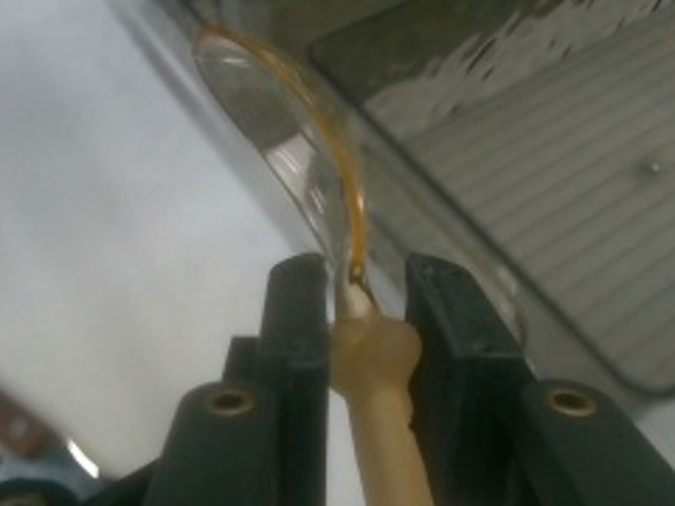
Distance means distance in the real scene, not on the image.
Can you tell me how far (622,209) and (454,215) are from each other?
5.05 inches

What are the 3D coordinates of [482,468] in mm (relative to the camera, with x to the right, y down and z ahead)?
(18, 27, 77)

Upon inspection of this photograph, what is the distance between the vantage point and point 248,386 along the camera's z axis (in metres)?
0.074

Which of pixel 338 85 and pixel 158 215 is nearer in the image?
pixel 338 85

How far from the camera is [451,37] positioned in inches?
9.96

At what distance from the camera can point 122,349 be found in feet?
0.756

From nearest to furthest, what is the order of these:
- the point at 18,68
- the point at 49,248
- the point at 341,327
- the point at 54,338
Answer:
the point at 341,327 → the point at 54,338 → the point at 49,248 → the point at 18,68

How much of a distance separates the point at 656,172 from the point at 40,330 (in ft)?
0.882

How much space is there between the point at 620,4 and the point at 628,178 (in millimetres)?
102

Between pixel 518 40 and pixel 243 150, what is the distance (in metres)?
0.136

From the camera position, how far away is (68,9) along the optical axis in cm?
34.6

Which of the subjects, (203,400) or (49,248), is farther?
(49,248)

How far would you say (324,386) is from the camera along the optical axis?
0.252ft

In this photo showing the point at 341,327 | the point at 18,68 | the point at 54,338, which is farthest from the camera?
the point at 18,68

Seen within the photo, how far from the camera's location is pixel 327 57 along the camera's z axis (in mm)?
217

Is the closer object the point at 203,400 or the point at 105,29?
the point at 203,400

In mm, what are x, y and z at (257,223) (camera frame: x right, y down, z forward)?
(-35, -13, 263)

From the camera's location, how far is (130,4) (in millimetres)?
348

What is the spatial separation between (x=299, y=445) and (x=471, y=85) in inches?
9.53

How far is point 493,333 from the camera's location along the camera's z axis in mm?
81

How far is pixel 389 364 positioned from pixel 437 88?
0.207 meters

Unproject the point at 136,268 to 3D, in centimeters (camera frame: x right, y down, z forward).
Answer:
(-8.4, 0.7, 25.1)

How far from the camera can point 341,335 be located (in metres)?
0.092
